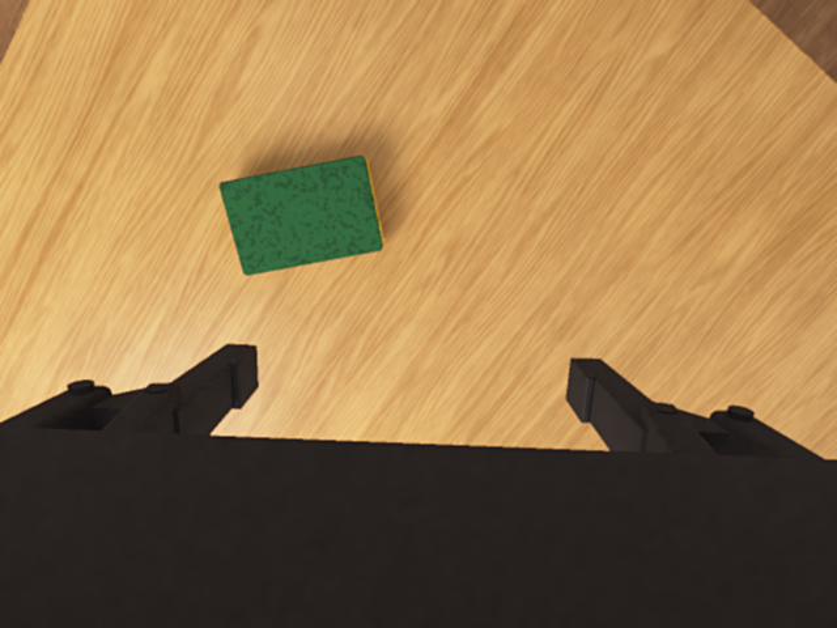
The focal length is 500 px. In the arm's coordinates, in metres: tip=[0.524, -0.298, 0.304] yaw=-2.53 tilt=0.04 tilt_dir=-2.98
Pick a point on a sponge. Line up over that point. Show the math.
Sponge: pixel (302, 215)
Where the gripper would land: (406, 245)
Offset right in the image ~ -0.071 m
Offset up in the image ~ 0.022 m
Image right, in the arm's axes = (cos(yaw), sin(yaw)) = (cos(-2.53), sin(-2.53)) = (-0.819, -0.574)
Image up, in the arm's axes = (-sin(yaw), cos(yaw)) = (0.574, -0.819)
Move = offset right * image right + offset up * image up = -0.071 * (-0.819, -0.574) + 0.022 * (0.574, -0.819) = (0.071, 0.023) m
Target = tip + move = (0.524, -0.298) + (0.071, 0.023) = (0.595, -0.275) m
Length of the move = sqrt(0.071**2 + 0.023**2) = 0.075 m
Already lined up (within 0.02 m)? 0.075 >= 0.02, so no
